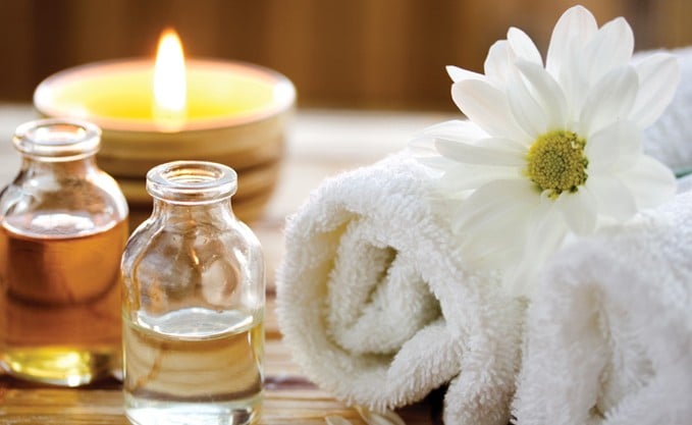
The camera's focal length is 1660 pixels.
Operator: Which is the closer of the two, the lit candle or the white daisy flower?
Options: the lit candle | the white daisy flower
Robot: the white daisy flower
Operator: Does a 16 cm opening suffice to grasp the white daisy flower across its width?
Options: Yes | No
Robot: Yes
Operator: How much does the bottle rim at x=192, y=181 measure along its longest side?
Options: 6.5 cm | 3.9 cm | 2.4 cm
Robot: 2.4 cm
